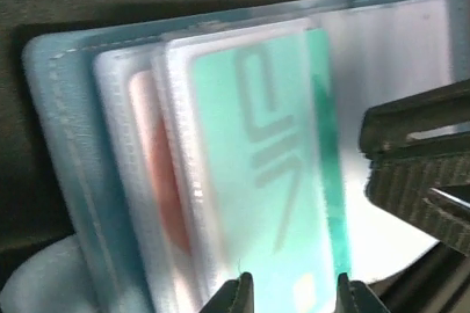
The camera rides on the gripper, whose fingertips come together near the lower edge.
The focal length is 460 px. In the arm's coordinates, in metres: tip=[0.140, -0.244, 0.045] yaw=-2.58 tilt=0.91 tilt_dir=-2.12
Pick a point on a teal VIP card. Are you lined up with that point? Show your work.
Teal VIP card: pixel (269, 186)
Going straight down, the gripper lands at: (227, 277)
Offset right in the image ≈ 0.016 m
Offset up in the image ≈ 0.021 m
Image right, in the arm's axes = (cos(yaw), sin(yaw)) = (cos(-2.58), sin(-2.58)) = (-0.846, -0.533)
Image up, in the arm's axes = (-sin(yaw), cos(yaw)) = (0.533, -0.846)
Move = offset right × image right + offset up × image up = 0.016 × (-0.846, -0.533) + 0.021 × (0.533, -0.846) = (-0.002, -0.026) m
New position = tip + move = (0.140, -0.244) + (-0.002, -0.026) = (0.138, -0.270) m
Length of the move = √((-0.002)² + (-0.026)²) = 0.026 m
Lined up (within 0.02 m)? 0.026 ≥ 0.02, so no
